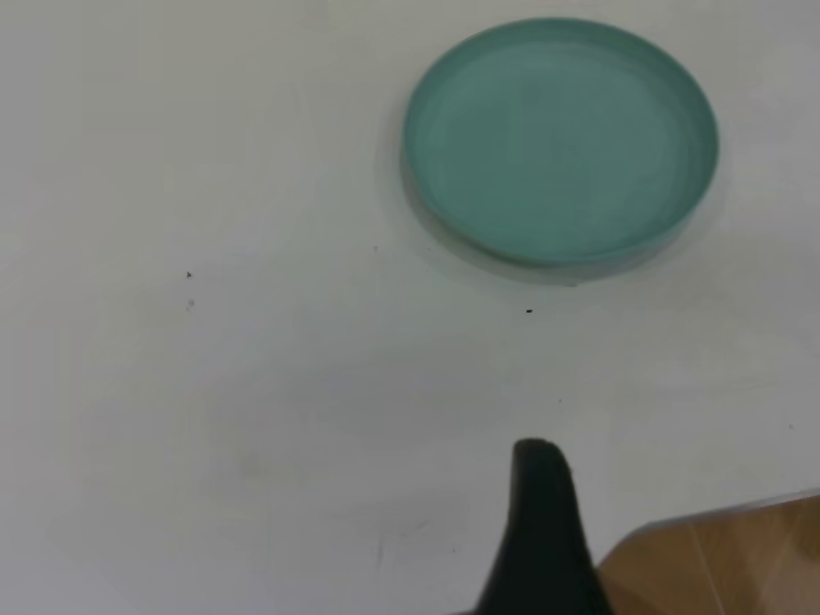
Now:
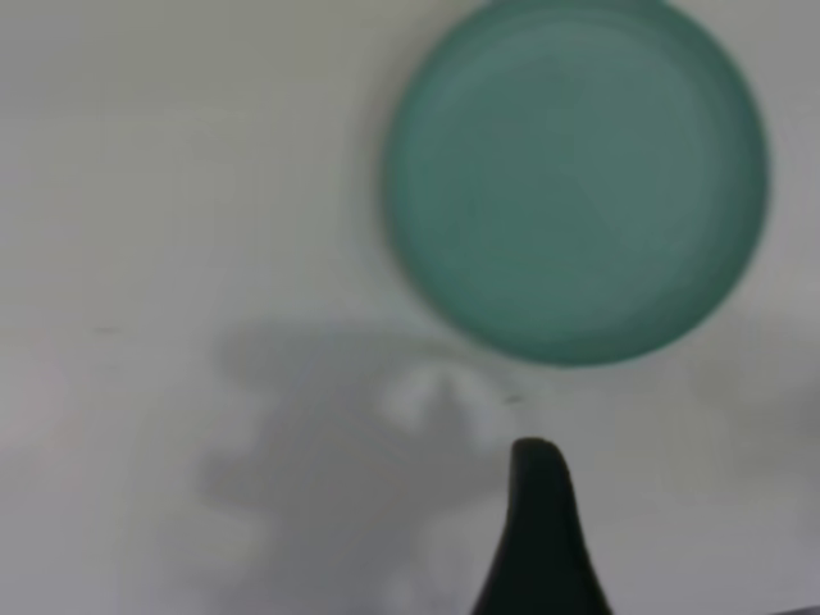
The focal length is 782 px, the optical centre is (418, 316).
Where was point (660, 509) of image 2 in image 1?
[678, 393]
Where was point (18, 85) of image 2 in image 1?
[135, 120]
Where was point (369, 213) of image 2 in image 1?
[398, 182]
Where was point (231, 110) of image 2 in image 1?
[291, 125]
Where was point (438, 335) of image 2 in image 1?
[459, 263]
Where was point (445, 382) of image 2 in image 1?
[467, 298]
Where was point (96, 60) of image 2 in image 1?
[193, 102]
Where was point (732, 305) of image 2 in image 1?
[714, 226]
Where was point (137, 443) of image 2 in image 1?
[204, 357]
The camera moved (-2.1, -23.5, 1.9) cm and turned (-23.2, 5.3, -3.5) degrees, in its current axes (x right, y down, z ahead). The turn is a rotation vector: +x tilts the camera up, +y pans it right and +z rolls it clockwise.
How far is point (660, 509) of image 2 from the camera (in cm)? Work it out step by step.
Same point in image 1: (678, 393)
Lens distortion: small
Without the rotation = (678, 393) rotated by (23.2, -5.3, 3.5) degrees = (612, 85)
Parallax in y = 85 - 509 = -424 px
Pixels from centre = 85 - 316 = -231 px
Depth = (focal length · move down - pixels from centre · move ahead) / parallax = (782 · (-23.5) - (-231) · 1.9) / (-424) = (-18377 - (-438.9)) / (-424) = -17938.1 / (-424) = 42.3 cm
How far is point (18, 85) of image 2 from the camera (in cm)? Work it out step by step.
Same point in image 1: (135, 120)
Lens distortion: small
Without the rotation = (135, 120) rotated by (23.2, -5.3, 3.5) degrees = (-1, -326)
Parallax in y = -326 - 85 = -411 px
Pixels from centre = -326 - 316 = -642 px
Depth = (focal length · move down - pixels from centre · move ahead) / parallax = (782 · (-23.5) - (-642) · 1.9) / (-411) = (-18377 - (-1219.8)) / (-411) = -17157.2 / (-411) = 41.7 cm
